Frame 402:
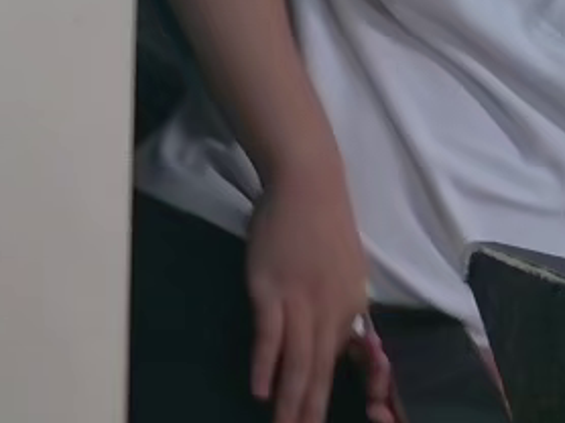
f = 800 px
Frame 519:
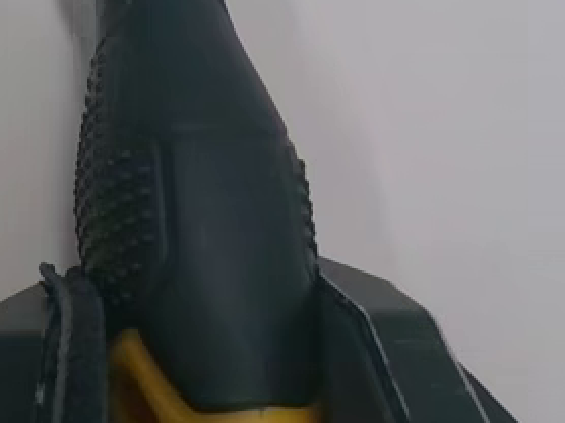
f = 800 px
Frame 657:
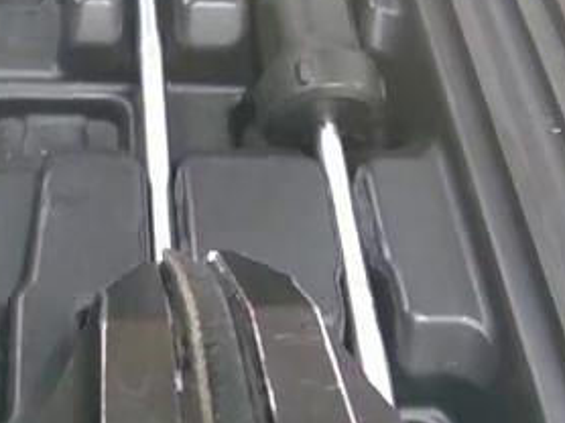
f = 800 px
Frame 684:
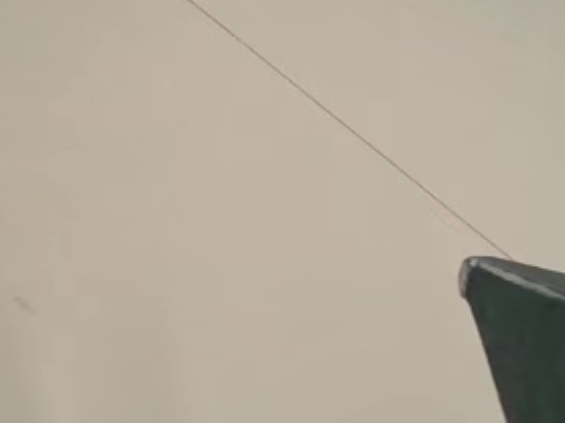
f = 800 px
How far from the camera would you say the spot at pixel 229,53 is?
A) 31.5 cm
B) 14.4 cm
A)
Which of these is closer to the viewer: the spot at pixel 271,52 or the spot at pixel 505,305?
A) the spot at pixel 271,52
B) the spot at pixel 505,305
B)
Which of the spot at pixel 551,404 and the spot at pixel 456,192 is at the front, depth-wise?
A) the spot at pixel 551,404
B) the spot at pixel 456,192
A)
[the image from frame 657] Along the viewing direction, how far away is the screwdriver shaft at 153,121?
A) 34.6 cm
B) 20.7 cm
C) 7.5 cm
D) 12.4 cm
D)
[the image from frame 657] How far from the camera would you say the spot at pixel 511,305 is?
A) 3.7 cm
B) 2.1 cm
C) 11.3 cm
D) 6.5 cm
C)
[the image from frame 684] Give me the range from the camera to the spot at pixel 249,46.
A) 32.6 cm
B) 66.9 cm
A)
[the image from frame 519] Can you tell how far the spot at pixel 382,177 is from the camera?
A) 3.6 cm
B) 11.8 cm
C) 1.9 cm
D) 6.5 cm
B)
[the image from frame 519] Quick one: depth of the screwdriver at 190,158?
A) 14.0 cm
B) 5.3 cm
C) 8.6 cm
C)
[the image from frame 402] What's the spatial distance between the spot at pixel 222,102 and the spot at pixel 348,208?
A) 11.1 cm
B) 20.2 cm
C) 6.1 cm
A)
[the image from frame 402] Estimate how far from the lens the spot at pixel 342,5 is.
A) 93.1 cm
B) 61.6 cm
B)
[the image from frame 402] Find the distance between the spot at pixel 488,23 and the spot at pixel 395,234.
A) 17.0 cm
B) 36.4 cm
A)
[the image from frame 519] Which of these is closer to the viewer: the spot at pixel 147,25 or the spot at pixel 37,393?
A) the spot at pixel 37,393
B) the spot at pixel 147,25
A)
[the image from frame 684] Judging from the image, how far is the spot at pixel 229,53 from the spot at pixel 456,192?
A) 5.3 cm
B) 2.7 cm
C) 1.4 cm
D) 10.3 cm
D)
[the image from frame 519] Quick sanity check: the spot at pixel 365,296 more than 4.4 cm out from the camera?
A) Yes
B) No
A)
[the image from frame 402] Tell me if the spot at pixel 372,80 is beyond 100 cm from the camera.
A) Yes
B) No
B)
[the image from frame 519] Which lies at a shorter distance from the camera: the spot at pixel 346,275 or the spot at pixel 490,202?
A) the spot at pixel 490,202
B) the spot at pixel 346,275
B)
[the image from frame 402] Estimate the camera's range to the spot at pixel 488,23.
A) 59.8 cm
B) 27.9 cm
A)
